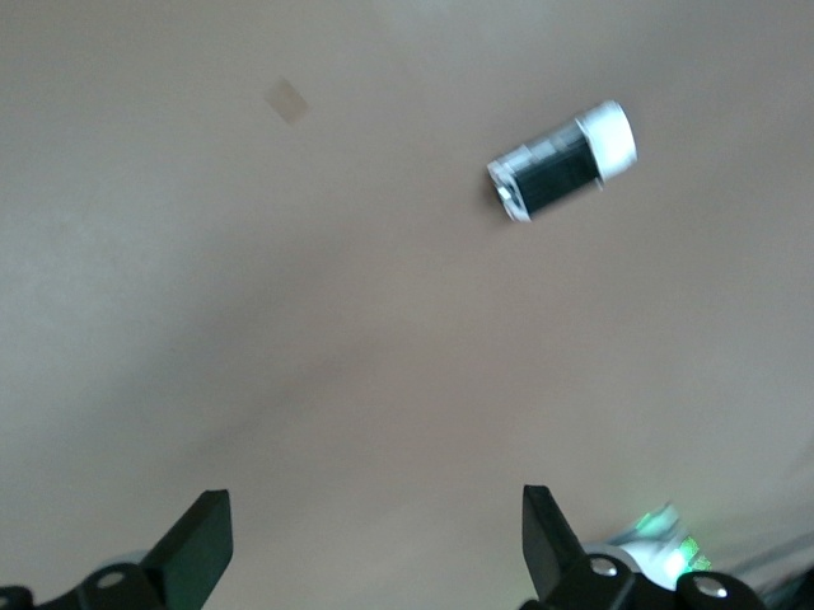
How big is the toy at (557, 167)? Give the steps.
Actual size ≈ 13.7 cm
Edge pixels: (499, 198), (631, 130)
Size in pixels = √((631 - 499)² + (198 - 130)²) = 148 px
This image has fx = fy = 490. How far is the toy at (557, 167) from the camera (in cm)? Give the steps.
Depth = focal length × actual size / size in pixels = 490 × 13.7 / 148 = 45.4 cm
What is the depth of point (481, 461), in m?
0.566
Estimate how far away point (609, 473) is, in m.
0.599
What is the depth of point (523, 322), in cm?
50.9
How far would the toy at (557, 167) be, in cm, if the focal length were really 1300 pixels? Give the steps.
Depth = focal length × actual size / size in pixels = 1300 × 13.7 / 148 = 120.3 cm
